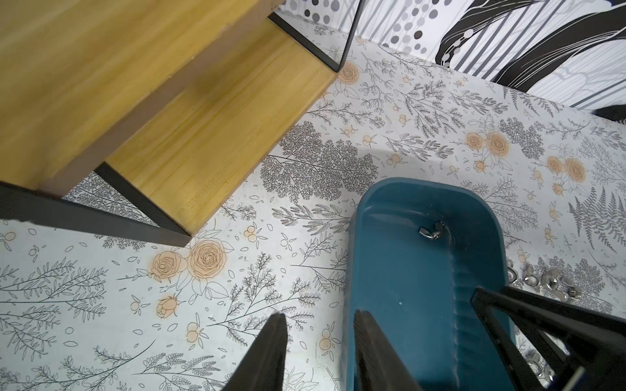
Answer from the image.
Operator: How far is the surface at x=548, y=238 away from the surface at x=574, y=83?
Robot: 261mm
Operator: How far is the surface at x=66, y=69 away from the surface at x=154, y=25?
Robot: 40mm
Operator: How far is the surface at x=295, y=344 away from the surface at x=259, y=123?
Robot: 242mm
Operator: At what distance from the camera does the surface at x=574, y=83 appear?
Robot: 372mm
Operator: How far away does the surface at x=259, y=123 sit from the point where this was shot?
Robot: 275mm
